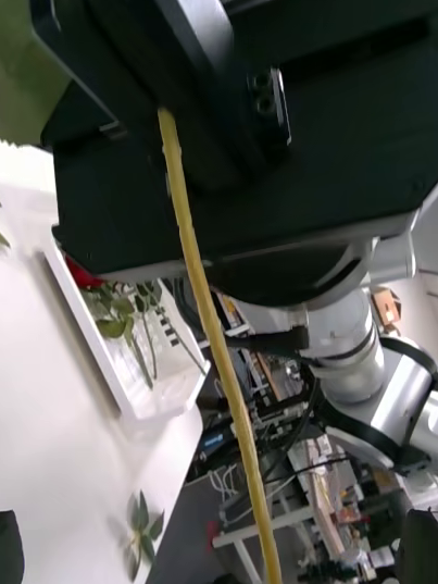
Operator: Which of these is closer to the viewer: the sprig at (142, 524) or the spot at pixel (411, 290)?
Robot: The sprig at (142, 524).
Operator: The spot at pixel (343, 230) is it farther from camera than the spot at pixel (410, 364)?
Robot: No.
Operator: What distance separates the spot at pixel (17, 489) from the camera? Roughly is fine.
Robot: 0.44m.
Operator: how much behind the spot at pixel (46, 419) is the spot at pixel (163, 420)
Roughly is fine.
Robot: 0.16m.
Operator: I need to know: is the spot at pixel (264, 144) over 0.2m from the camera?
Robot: No.
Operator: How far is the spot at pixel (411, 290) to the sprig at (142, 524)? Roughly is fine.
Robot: 5.60m.
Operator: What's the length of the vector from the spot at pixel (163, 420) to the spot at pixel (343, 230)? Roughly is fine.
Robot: 0.63m.
